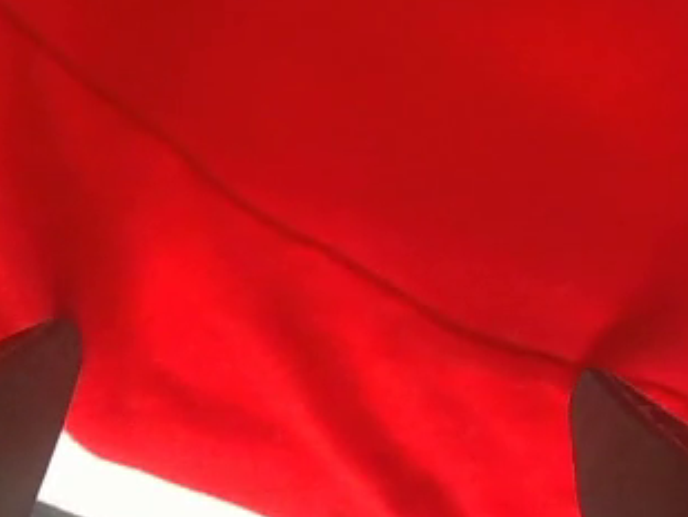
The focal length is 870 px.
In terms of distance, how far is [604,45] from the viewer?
10.8cm

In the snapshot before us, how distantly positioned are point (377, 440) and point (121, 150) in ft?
0.235

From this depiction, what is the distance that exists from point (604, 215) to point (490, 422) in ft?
0.164

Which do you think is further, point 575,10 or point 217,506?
point 217,506

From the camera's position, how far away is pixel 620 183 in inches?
4.76

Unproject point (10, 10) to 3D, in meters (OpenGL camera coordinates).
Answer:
(-0.045, 0.034, -0.116)

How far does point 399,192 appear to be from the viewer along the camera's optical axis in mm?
126

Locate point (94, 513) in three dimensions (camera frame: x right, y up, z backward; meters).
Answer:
(-0.064, -0.065, -0.224)

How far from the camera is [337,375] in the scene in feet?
0.502

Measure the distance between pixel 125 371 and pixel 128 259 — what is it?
27mm

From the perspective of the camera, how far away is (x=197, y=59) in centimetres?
11.6

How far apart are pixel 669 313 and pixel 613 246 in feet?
0.052

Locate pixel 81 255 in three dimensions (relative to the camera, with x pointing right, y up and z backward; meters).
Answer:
(-0.044, 0.001, -0.144)

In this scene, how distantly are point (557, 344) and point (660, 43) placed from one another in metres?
0.055

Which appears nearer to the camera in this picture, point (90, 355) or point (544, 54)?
point (544, 54)

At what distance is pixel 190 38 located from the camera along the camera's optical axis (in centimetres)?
11.4

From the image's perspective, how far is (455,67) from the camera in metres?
0.111

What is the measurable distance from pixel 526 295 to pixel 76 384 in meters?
0.084

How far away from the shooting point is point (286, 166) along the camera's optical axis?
0.412 ft

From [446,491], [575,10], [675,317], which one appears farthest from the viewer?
[446,491]

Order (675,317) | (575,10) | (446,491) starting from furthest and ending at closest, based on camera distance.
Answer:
(446,491) → (675,317) → (575,10)

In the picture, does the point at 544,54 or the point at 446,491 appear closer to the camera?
the point at 544,54

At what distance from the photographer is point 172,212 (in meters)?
0.135
